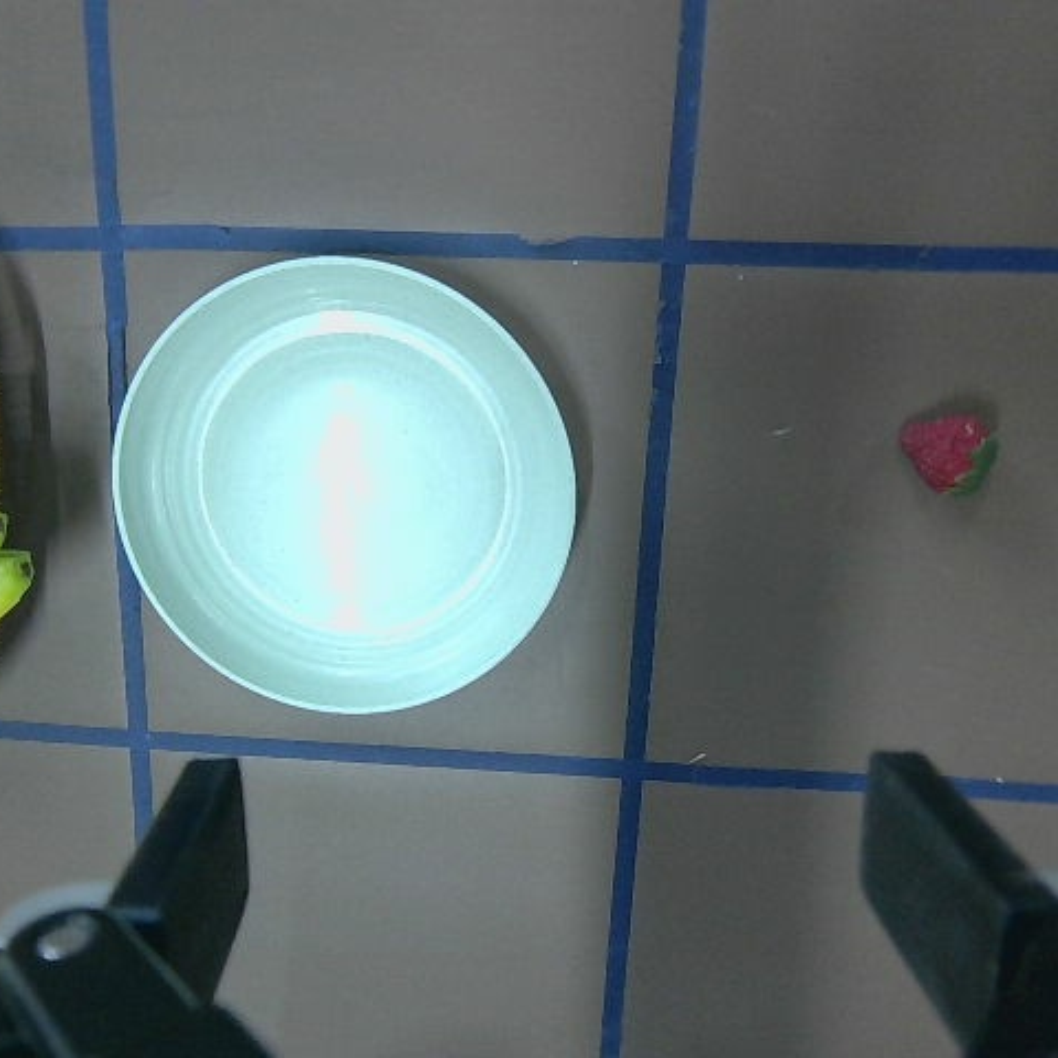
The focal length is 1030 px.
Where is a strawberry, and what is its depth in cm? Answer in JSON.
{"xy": [953, 450], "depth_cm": 41.0}
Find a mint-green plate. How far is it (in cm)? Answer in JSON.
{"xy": [344, 461], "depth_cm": 45.0}
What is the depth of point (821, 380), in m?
0.433
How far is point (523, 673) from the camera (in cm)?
47.6
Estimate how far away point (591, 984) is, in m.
0.517
